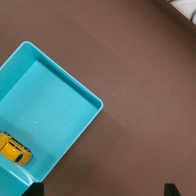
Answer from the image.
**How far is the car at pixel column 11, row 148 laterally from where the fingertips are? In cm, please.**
Left: 25.8 cm

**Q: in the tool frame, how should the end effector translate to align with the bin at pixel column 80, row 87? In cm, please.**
Left: 8.7 cm, up: 8.9 cm

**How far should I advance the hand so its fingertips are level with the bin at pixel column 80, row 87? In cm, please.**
36.9 cm

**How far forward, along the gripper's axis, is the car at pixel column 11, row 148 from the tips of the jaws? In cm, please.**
34.2 cm

